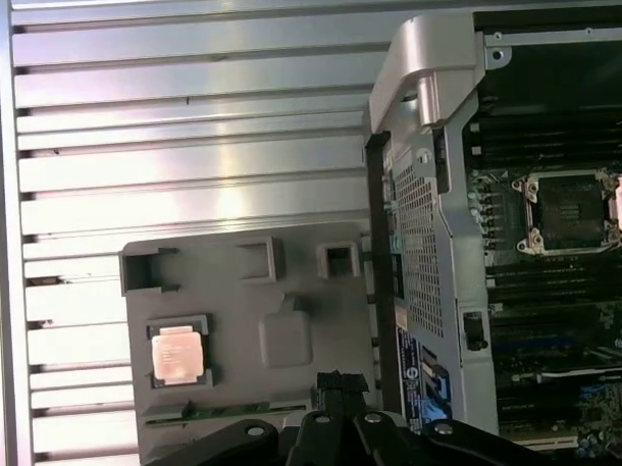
Prompt: What's the depth to point (381, 379)?
Response: 35.6 cm

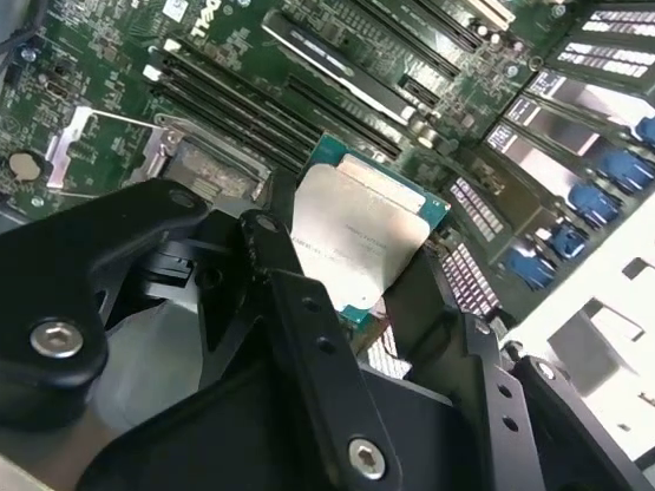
Prompt: What's the depth to point (226, 188)?
Response: 33.5 cm

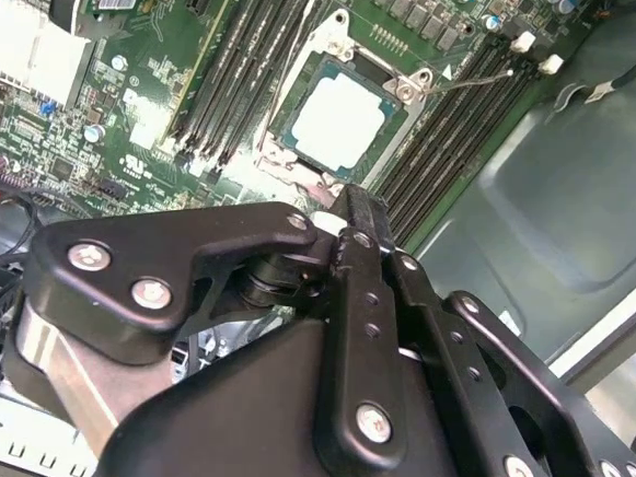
Prompt: What's the depth to point (148, 3)?
Response: 22.2 cm

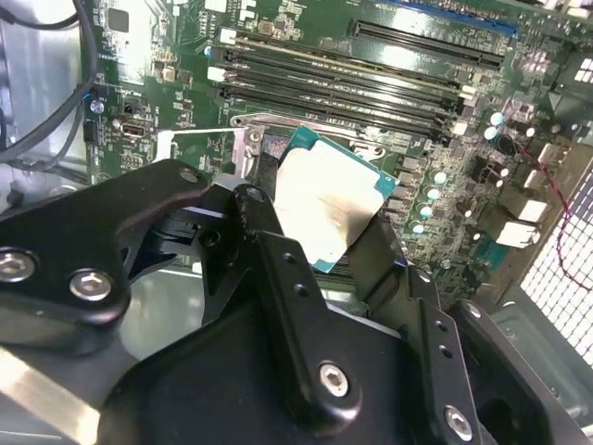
Prompt: What's the depth to point (96, 359)?
Response: 6.0 cm

